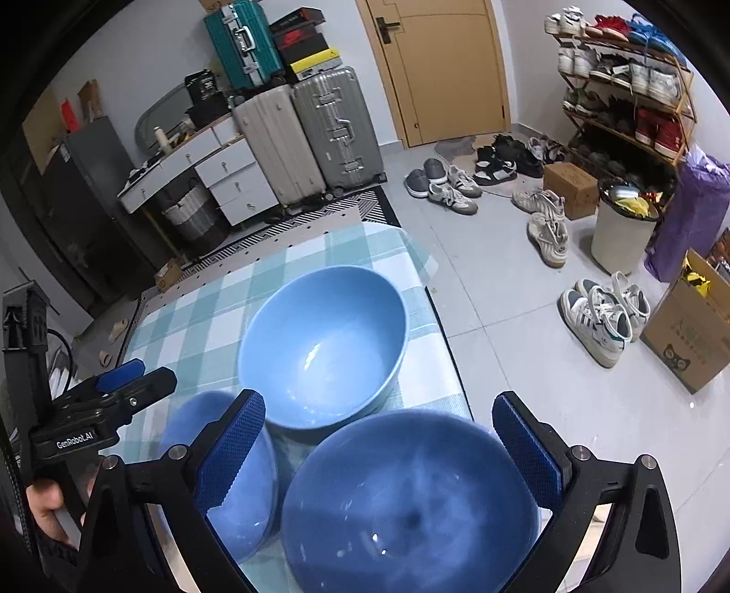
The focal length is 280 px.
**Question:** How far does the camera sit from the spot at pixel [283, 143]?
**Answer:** 135.1 centimeters

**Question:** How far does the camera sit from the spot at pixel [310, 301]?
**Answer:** 32.3 centimeters

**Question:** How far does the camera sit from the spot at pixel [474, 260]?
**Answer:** 105.8 centimeters

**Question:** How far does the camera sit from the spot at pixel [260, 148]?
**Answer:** 133.7 centimeters

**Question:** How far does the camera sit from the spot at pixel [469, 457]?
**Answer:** 18.9 centimeters

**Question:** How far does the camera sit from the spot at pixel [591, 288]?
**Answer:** 69.0 centimeters

